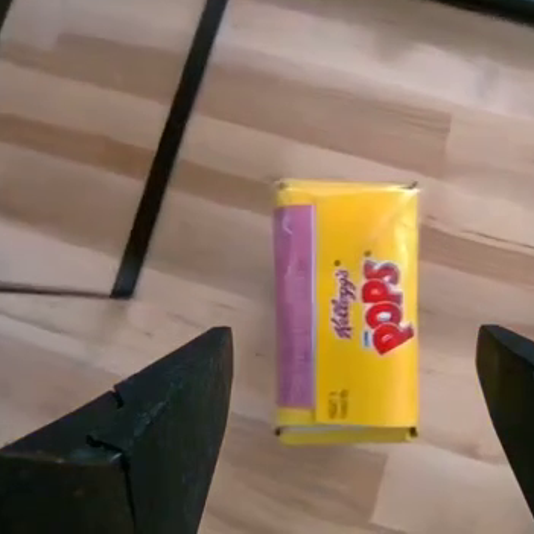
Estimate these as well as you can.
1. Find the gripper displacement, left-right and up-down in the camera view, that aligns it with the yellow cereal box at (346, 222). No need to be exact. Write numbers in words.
Zero centimetres left; two centimetres up.
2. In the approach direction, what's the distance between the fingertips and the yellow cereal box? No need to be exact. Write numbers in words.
Three centimetres.
